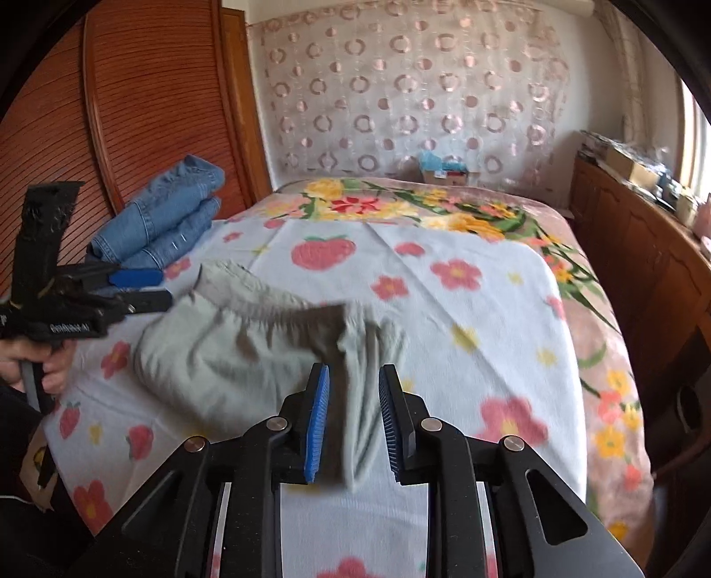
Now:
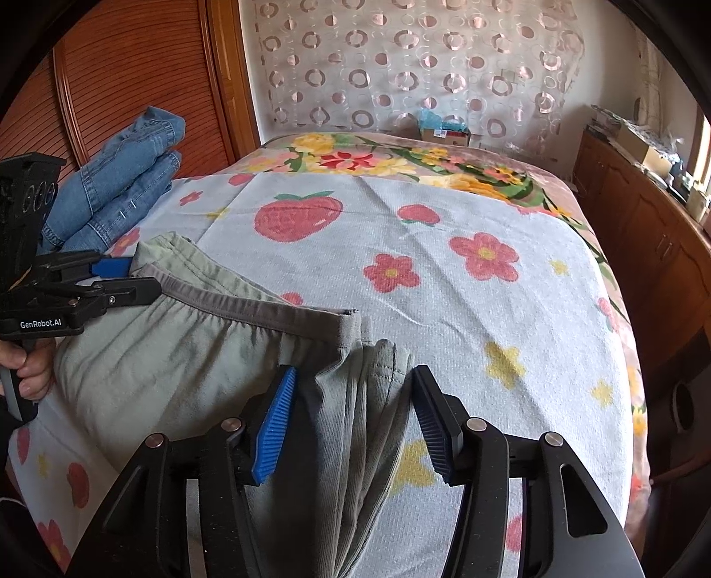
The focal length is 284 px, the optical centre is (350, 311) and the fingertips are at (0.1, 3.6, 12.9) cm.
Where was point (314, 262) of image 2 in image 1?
[338, 283]
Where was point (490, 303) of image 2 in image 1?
[456, 303]
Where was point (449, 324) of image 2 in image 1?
[427, 317]
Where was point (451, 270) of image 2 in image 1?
[430, 284]
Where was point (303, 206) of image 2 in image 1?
[326, 246]
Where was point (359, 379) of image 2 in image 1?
[374, 356]
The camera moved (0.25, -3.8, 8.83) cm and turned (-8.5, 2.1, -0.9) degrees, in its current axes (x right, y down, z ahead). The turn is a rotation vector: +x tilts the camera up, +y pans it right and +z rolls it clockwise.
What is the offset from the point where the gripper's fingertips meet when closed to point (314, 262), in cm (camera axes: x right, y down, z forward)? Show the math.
Same point in image 1: (338, 283)
Lens distortion: small
With the camera's turn undone = (338, 283) rotated by (8.5, -2.1, 0.9) degrees = (328, 239)
Shift in y = 239 - 262 = -23 px
Pixels from centre = 239 - 311 = -72 px
Depth = (focal length * move down - pixels from centre * move ahead) / shift = (284 * (-3.8) - (-72) * 8.83) / (-23) = (-1079.2 - (-635.76)) / (-23) = -443.44 / (-23) = 19.3 cm
Right of the camera = (x - centre x) * depth / focal length = (314 - 350) * 19.3 / 284 = -2.4 cm
Down from the camera = (y - centre y) * depth / focal length = (262 - 311) * 19.3 / 284 = -3.3 cm
From the fingertips = (right, down, depth) - fingertips = (-2.4, -3.3, 19.3) - (0.1, 3.6, 12.9) = (-2.5, -6.9, 6.4) cm
Between the fingers? no
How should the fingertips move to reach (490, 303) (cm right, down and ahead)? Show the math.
Same point in image 1: (456, 303)
Lens distortion: too large to triangulate
Estimated depth ≈ 16.4 cm
Right of the camera ≈ 8.8 cm
Down from the camera ≈ -0.5 cm
From the fingertips = (right, down, depth) - fingertips = (8.8, -0.5, 16.4) - (0.1, 3.6, 12.9) = (8.7, -4.1, 3.5) cm
Between the fingers? no
